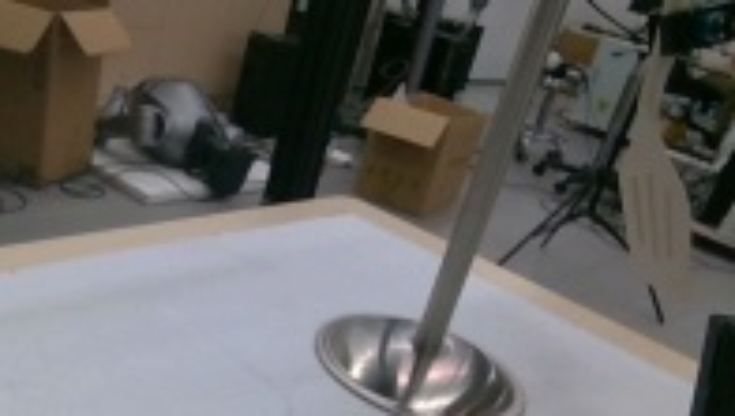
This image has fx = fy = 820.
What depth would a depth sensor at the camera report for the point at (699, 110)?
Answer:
15.5 ft
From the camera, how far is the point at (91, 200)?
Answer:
7.8 ft
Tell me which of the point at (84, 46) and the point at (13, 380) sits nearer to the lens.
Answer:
the point at (13, 380)
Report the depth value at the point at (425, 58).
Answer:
12.6 ft
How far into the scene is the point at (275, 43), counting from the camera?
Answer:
11.3 ft
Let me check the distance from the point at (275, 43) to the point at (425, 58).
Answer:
2.4 ft
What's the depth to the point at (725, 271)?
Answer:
11.7 ft
